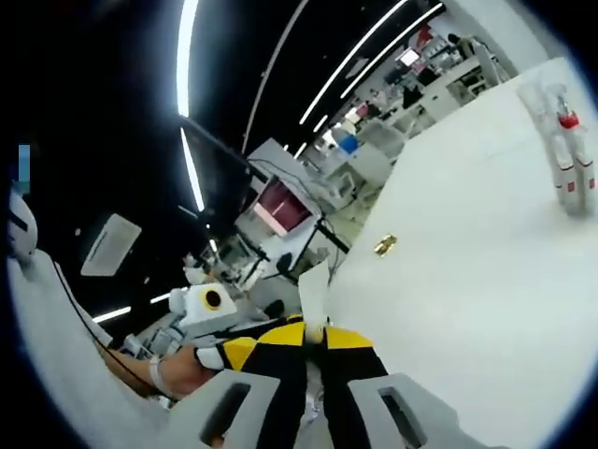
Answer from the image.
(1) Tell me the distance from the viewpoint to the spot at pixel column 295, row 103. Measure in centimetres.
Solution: 396.0cm
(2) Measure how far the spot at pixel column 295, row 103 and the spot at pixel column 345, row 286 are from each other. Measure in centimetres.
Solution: 477.2cm
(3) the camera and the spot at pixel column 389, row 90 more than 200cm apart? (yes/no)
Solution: yes
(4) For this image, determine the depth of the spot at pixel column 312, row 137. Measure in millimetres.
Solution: 4972mm
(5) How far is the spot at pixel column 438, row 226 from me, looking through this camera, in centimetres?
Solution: 36.7cm
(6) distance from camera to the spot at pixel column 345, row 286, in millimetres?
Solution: 523mm
